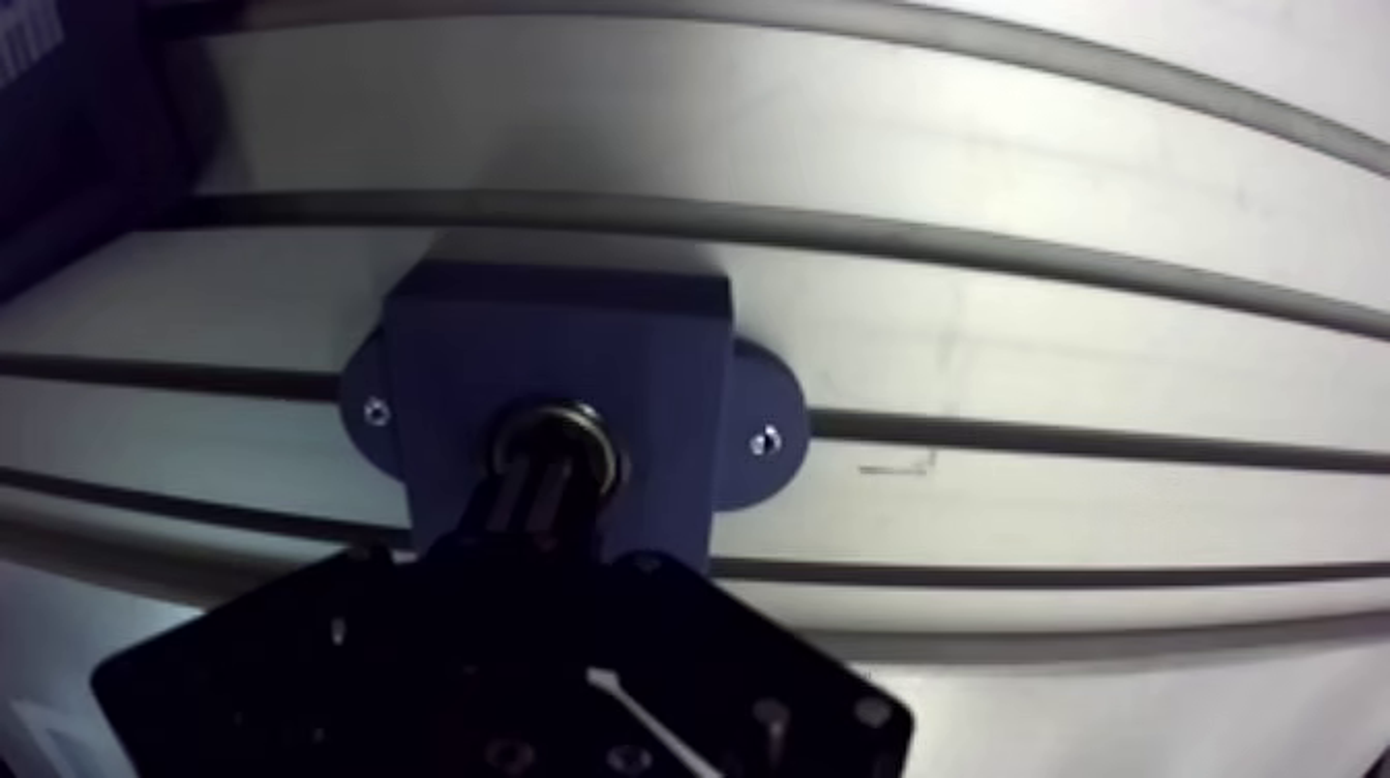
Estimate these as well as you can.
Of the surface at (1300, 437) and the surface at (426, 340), the surface at (426, 340) is higher.
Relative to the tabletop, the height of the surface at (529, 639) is 98 mm.
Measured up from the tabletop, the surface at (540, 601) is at 89 mm.
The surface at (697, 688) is 99 mm above the tabletop.
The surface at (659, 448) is 25 mm above the tabletop.
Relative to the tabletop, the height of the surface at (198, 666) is 109 mm.
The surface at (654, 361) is 24 mm above the tabletop.
